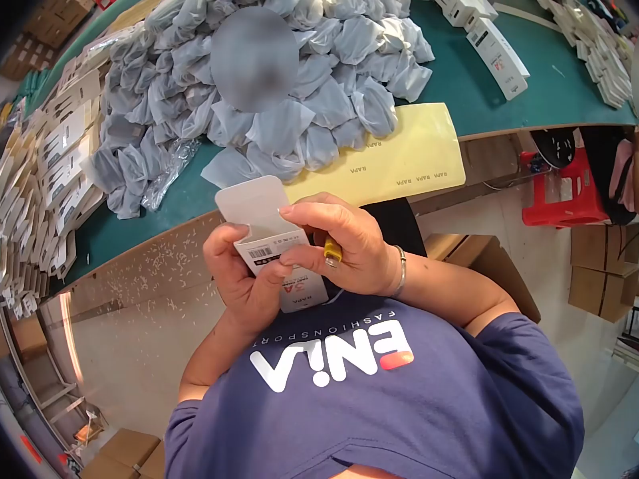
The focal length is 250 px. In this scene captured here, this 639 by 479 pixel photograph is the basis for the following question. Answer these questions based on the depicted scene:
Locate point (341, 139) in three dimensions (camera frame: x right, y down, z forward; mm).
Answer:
(24, -116, 269)

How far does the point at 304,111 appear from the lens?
9.89 inches

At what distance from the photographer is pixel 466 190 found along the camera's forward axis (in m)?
0.983

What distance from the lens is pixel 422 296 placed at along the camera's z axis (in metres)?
0.250

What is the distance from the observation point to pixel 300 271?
24.2 cm

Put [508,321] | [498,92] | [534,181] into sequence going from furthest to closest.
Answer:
[534,181] → [498,92] → [508,321]

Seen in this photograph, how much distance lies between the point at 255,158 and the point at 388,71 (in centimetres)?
19.8

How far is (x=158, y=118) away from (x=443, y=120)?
14.61 inches

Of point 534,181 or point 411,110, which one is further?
point 534,181

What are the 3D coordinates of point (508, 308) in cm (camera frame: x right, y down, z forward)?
(24.6, 9.1, 24.5)

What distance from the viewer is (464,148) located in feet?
3.217

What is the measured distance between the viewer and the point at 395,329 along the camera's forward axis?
0.659 feet

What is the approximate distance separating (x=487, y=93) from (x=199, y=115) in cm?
41.5

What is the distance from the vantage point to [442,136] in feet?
0.914

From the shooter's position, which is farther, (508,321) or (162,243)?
(162,243)

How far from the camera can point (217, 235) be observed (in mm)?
189

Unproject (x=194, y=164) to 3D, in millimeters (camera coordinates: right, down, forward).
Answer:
(-176, -104, 304)

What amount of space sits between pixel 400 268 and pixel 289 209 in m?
0.137

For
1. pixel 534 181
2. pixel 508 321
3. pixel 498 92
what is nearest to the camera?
pixel 508 321

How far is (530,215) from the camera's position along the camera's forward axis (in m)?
0.923

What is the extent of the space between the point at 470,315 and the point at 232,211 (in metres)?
0.293

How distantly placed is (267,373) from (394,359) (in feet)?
0.361
